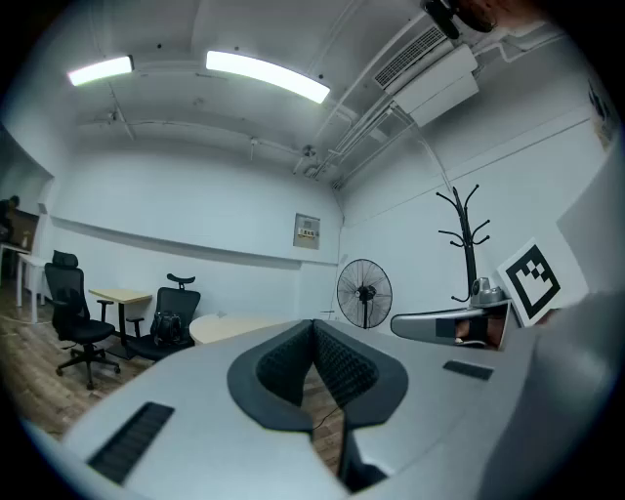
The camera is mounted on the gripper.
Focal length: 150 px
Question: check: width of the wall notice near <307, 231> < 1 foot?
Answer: No.

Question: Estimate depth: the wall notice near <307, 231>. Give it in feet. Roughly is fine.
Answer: ~9 feet.

